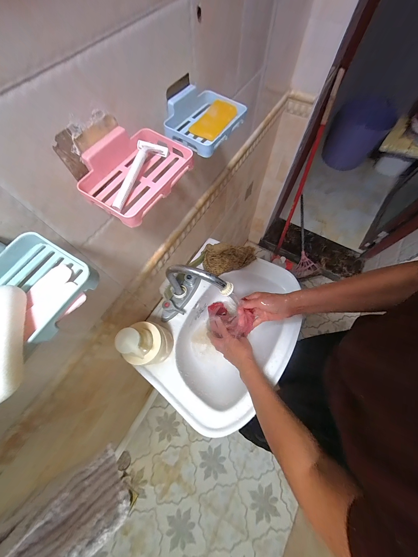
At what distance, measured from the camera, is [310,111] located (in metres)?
0.698

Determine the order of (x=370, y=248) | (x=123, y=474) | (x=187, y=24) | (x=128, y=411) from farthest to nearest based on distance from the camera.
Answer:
(x=370, y=248)
(x=123, y=474)
(x=128, y=411)
(x=187, y=24)

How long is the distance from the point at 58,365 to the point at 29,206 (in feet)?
0.913

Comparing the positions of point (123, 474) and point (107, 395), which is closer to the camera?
point (107, 395)

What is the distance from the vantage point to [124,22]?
0.182 meters

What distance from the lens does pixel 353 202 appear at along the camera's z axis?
1.598 metres

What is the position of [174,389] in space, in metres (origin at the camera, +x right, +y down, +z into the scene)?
(-0.089, 0.287, 0.497)

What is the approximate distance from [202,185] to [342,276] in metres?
1.263

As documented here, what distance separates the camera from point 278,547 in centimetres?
85.6

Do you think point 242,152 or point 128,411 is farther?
point 128,411

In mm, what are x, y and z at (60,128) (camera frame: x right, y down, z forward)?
(-140, -141, 182)

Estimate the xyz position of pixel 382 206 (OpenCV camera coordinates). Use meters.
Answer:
(1.407, -0.584, 1.570)

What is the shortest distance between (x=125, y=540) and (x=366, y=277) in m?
1.504

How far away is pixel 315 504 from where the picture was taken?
0.776 ft

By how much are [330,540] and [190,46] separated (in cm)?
61.9

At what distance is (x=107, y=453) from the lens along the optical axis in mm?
340

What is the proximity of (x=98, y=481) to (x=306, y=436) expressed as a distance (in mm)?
331

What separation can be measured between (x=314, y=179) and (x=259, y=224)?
69.2 centimetres

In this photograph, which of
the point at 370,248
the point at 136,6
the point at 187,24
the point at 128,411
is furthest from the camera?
the point at 370,248

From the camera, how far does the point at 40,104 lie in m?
0.163

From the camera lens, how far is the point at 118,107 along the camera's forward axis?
215 millimetres

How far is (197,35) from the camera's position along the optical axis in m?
0.258

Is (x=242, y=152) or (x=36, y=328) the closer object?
(x=36, y=328)
